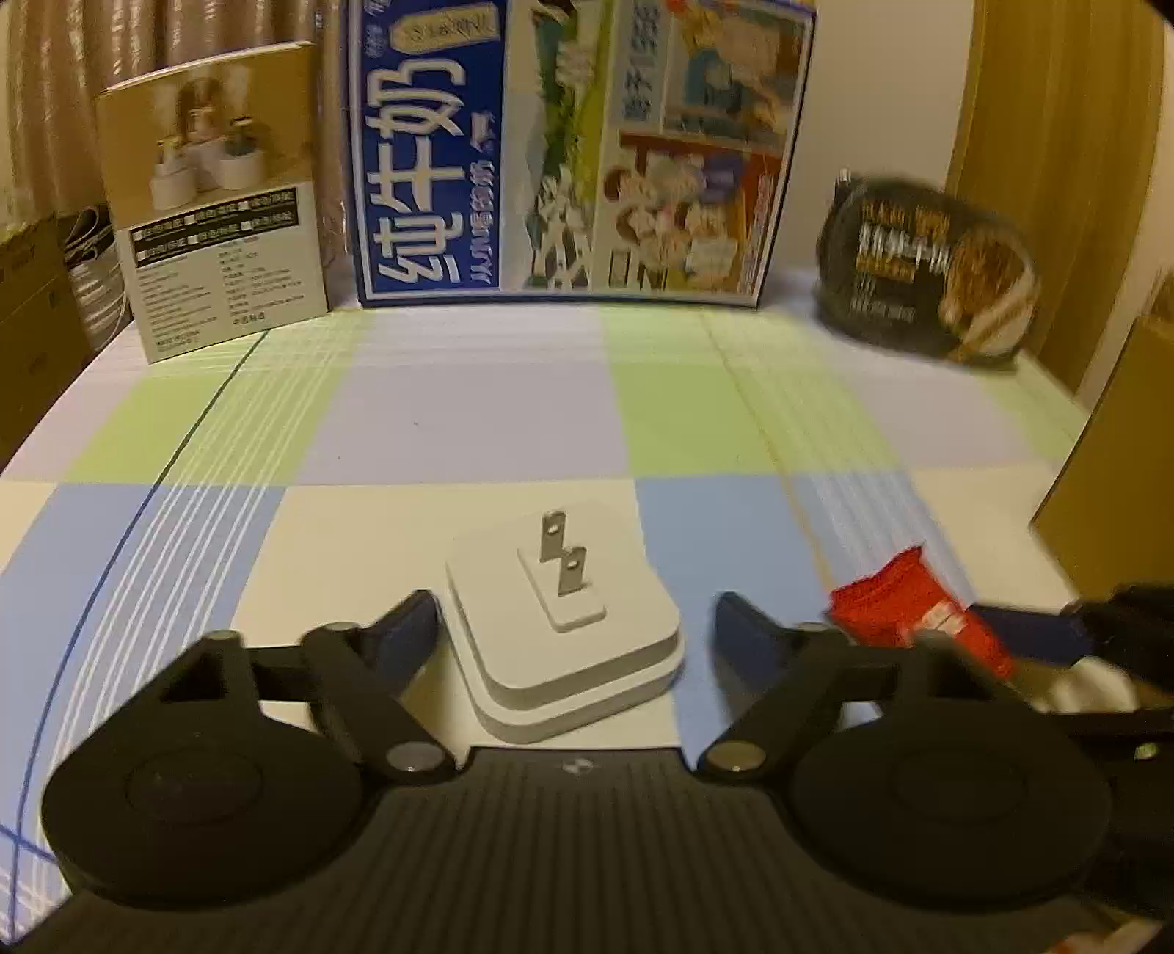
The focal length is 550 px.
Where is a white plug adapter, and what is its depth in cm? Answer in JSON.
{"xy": [564, 627], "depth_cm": 13.5}
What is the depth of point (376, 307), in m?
0.330
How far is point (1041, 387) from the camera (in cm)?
34.8
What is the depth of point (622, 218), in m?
0.314
